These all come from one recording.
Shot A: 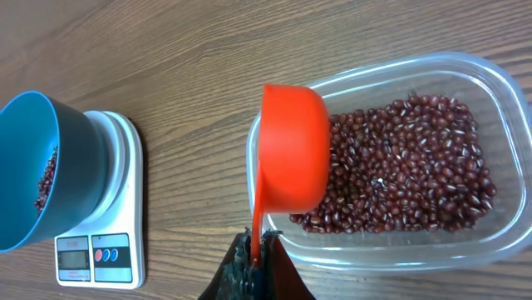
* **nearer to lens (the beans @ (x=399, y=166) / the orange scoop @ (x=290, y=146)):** The orange scoop.
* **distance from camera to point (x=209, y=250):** 28.0 centimetres.
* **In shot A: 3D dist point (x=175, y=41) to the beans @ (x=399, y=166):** 31.4 centimetres.
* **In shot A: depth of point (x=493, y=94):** 15.1 centimetres.
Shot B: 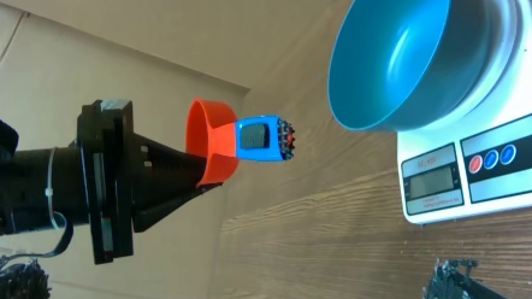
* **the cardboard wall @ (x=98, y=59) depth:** 98.6 centimetres.
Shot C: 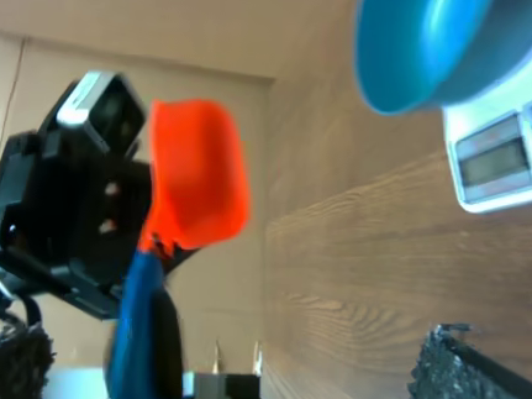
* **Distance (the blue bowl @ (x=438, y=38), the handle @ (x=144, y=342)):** 36.8 centimetres.
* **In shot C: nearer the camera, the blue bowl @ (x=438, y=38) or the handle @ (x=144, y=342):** The handle.
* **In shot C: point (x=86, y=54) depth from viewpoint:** 95.3 centimetres.
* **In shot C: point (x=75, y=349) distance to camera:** 89.0 centimetres.
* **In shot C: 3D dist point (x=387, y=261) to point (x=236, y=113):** 68.7 centimetres.
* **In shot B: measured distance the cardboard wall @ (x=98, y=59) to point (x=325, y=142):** 68.2 centimetres.
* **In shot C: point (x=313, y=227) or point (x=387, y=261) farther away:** Point (x=313, y=227).
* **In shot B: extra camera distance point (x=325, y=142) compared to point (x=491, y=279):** 30.6 centimetres.
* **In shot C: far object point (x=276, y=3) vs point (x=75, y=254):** Point (x=276, y=3).
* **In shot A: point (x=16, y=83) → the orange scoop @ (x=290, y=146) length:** 69.3 centimetres.
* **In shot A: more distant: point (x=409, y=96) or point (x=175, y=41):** Point (x=175, y=41).
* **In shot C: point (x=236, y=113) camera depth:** 105.6 centimetres.
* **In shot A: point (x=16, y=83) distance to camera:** 54.9 centimetres.
